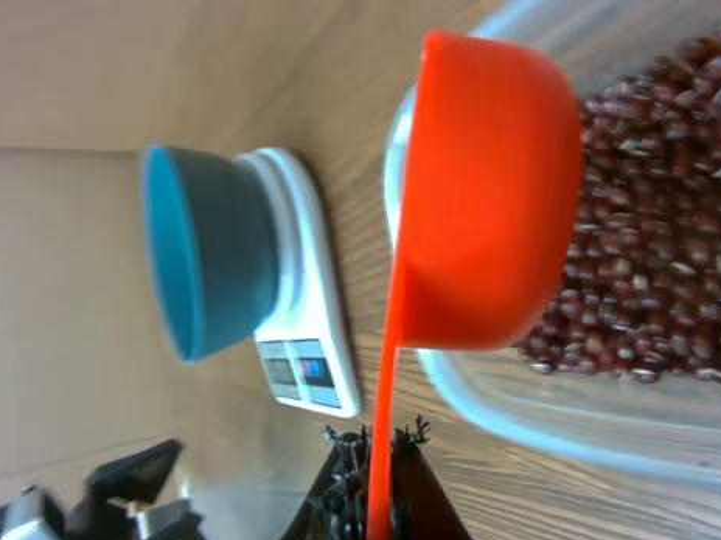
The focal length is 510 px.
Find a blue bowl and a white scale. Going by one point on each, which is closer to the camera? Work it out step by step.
Blue bowl: at (204, 207), depth ≈ 32.1 cm
White scale: at (302, 340), depth ≈ 39.9 cm
Depths: 32.1 < 39.9
Closer to the camera: blue bowl
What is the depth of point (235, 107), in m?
0.52
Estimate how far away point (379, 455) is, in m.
0.07
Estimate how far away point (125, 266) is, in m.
1.05
